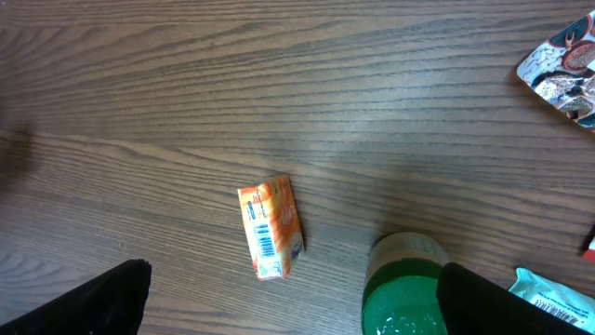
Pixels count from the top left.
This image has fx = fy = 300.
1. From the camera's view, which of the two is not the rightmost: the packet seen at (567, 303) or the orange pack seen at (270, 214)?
the orange pack
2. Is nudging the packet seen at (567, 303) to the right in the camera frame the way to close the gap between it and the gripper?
no
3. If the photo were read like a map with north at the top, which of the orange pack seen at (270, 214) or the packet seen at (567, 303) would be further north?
the orange pack
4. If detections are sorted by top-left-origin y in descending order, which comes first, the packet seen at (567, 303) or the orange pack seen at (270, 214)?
the packet
